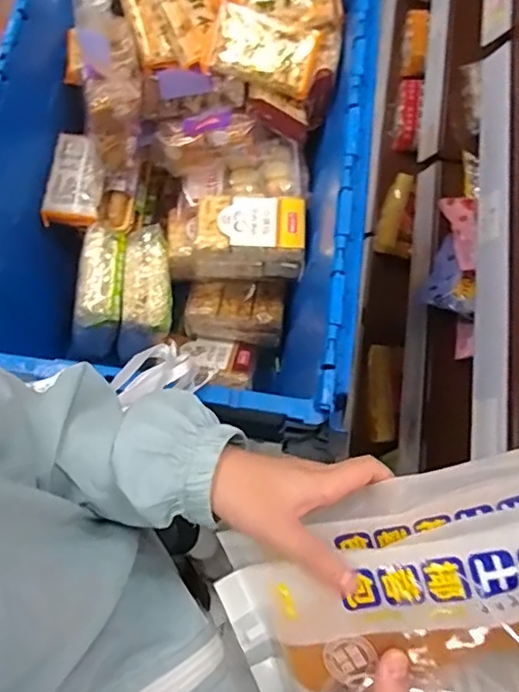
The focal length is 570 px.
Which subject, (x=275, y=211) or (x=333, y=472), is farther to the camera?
(x=275, y=211)

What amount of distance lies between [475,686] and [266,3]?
0.686 metres

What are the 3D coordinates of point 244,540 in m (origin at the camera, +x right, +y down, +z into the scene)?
(-0.012, 0.129, 0.395)

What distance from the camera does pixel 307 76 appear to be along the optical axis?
2.185ft

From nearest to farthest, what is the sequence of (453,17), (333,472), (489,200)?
(333,472), (489,200), (453,17)

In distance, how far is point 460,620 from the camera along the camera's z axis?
1.015 ft

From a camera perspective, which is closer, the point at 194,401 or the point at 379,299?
the point at 194,401

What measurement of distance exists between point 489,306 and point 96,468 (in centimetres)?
50.3

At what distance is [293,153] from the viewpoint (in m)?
0.745

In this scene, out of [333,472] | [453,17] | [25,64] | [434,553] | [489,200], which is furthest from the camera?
[453,17]

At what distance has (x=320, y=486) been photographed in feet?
1.145

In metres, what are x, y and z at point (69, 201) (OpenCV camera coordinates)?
(-0.242, -0.183, 0.696)

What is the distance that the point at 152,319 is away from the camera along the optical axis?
0.682m

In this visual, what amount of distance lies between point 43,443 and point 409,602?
0.225 metres

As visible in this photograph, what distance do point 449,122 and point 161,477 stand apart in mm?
972

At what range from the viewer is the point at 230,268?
71.9 cm

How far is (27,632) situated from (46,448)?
0.134 m

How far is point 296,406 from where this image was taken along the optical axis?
51.8 centimetres

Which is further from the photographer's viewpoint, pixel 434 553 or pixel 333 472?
pixel 333 472

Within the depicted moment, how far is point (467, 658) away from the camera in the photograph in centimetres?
32.7

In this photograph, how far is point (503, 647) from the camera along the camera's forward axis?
32.4cm

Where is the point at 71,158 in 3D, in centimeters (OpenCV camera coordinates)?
(-24.7, -24.6, 71.6)

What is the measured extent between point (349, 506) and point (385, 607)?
5.8 centimetres
